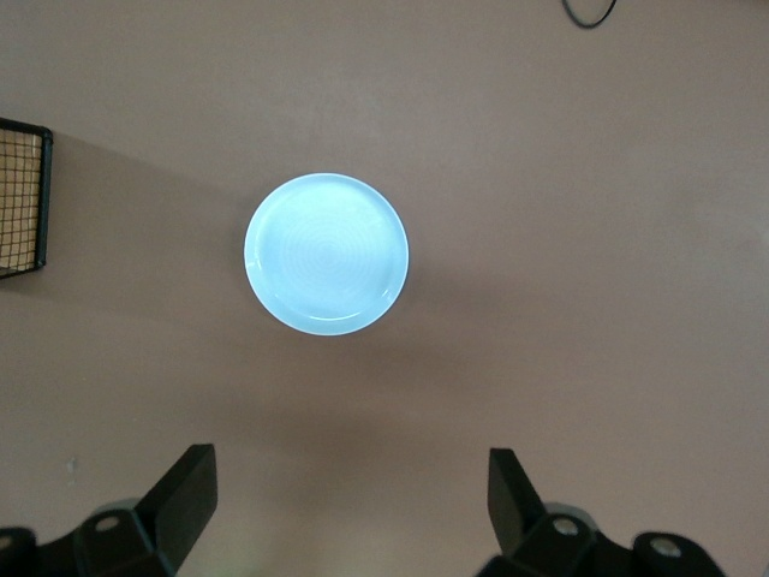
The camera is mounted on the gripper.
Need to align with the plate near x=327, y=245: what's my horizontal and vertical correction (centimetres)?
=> 5.5 centimetres to the left, 6.7 centimetres up
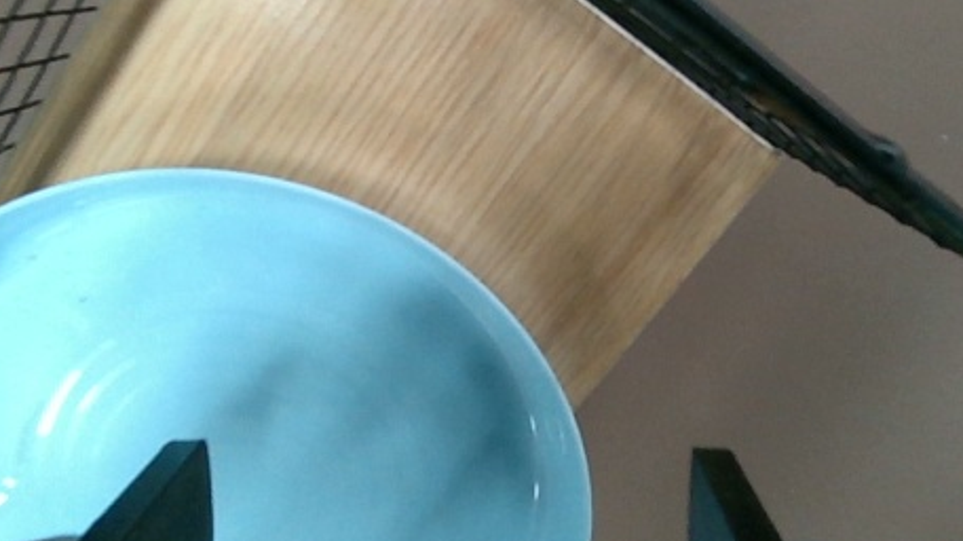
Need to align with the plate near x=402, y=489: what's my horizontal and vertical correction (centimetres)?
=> 1.8 centimetres to the left, 3.0 centimetres down
